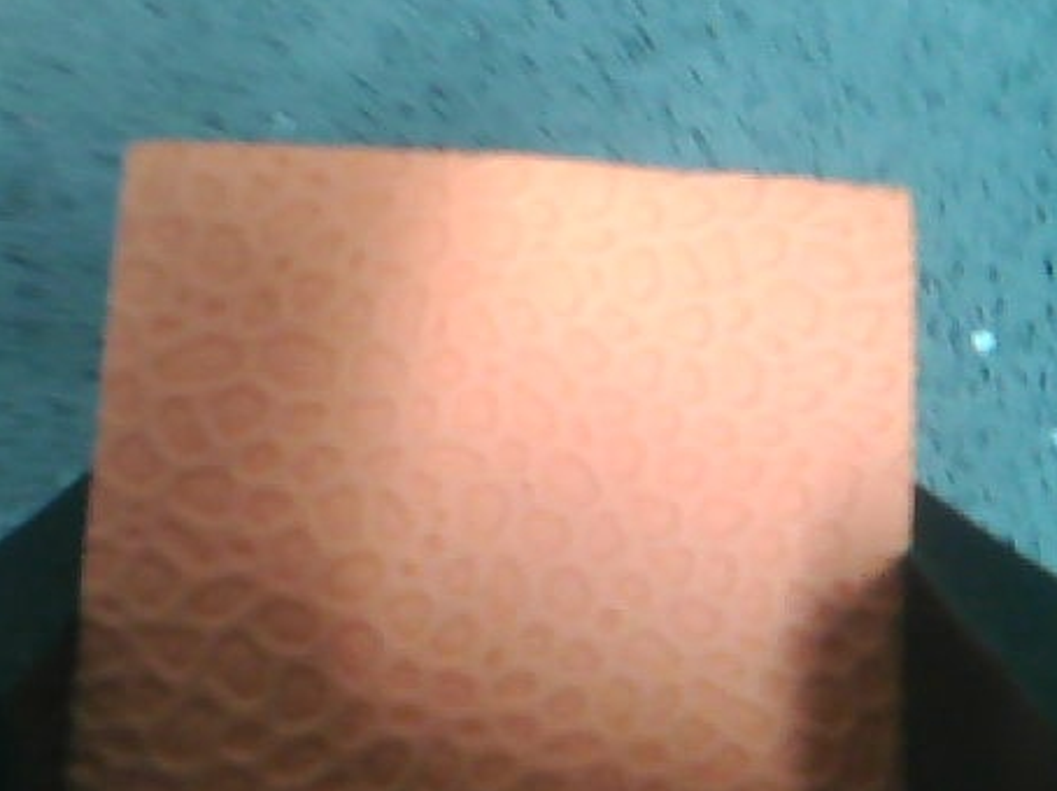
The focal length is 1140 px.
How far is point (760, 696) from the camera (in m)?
0.084
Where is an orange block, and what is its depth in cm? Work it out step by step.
Location: (504, 466)
Edges: (95, 488), (911, 513)
Apparent size = sqrt((911 - 95)**2 + (513 - 488)**2) = 816 px
Real size ~ 6.1 cm
Distance from the camera = focal length * real size / apparent size = 1140 * 6.1 / 816 = 8.5 cm
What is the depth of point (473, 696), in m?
0.082
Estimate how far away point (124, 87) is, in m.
0.201
